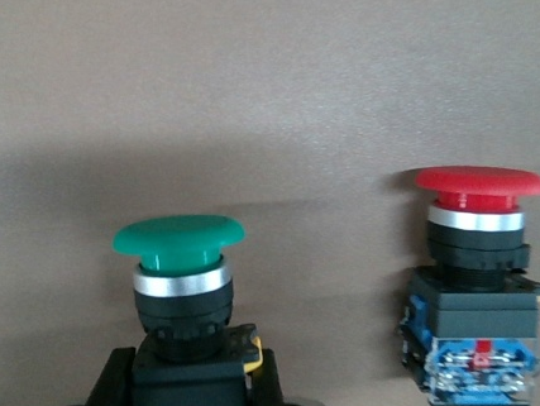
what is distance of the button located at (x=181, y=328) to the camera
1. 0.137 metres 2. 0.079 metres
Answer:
1
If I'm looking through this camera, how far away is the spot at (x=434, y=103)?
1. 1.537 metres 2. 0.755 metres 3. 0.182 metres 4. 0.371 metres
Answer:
3
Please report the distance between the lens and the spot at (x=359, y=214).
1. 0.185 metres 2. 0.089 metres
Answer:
1
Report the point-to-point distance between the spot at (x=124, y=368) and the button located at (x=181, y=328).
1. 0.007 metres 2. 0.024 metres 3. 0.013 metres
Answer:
2
